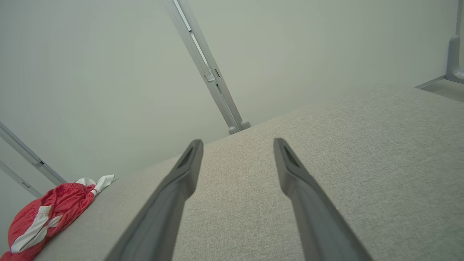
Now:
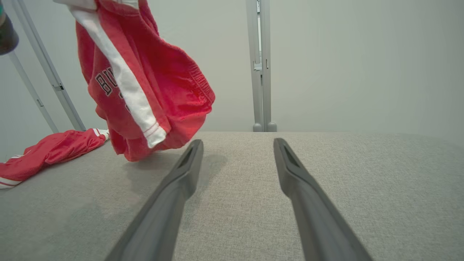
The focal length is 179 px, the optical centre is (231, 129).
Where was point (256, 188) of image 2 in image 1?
[225, 188]
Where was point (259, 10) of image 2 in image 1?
[189, 28]
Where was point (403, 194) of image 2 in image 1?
[343, 146]
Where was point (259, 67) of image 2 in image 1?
[212, 78]
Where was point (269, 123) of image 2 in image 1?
[242, 122]
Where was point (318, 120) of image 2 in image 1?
[282, 104]
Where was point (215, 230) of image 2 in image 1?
[196, 236]
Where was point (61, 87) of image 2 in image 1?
[42, 163]
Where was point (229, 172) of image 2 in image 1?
[202, 183]
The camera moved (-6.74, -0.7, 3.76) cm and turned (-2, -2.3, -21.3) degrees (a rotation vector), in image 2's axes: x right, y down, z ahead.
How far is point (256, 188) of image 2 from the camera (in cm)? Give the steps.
Same point in image 1: (225, 188)
Lens distortion: small
Without the rotation = (225, 188) rotated by (2, 2.3, 21.3) degrees = (212, 176)
Shift in x = 212 - 256 = -44 px
Pixels from centre = 212 - 231 = -19 px
Depth = (focal length × move right - pixels from centre × move ahead) / shift = (179 × (-6.74) - (-19) × 3.76) / (-44) = (-1206.46 - (-71.44)) / (-44) = -1135.02 / (-44) = 25.8 cm
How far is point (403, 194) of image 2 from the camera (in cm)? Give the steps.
Same point in image 1: (343, 146)
Lens distortion: too large to triangulate
Estimated depth ≈ 22.9 cm
